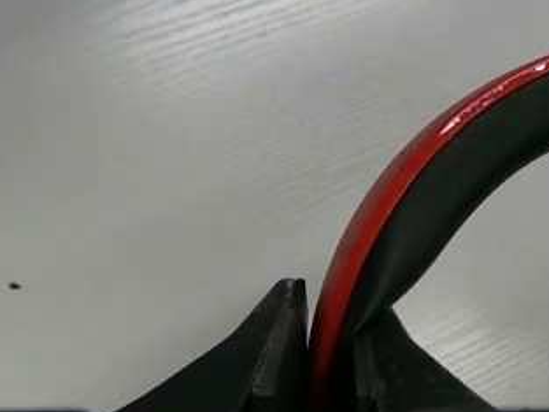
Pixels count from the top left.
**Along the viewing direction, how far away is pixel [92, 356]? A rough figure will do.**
33 centimetres

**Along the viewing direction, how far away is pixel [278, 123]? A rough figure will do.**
34 centimetres

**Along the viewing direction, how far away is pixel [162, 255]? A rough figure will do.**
33 centimetres

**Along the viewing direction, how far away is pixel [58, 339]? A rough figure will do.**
33 centimetres

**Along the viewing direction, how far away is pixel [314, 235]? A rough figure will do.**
35 centimetres

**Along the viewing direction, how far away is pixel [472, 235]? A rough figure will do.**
36 centimetres

